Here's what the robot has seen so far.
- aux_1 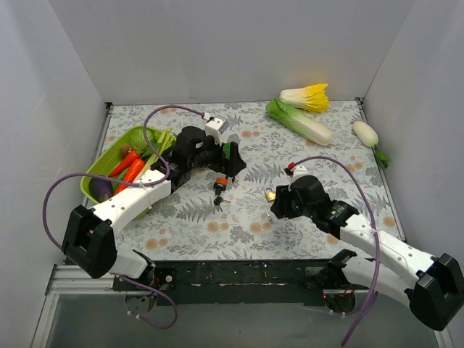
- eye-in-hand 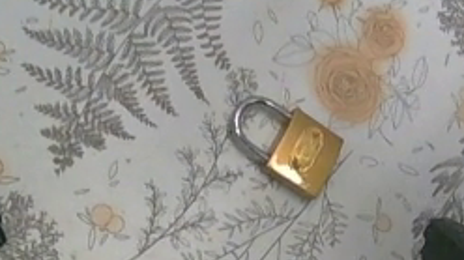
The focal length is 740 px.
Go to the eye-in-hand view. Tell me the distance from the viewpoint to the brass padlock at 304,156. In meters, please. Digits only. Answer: 0.368
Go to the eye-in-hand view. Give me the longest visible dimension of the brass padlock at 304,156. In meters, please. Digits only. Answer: 0.059
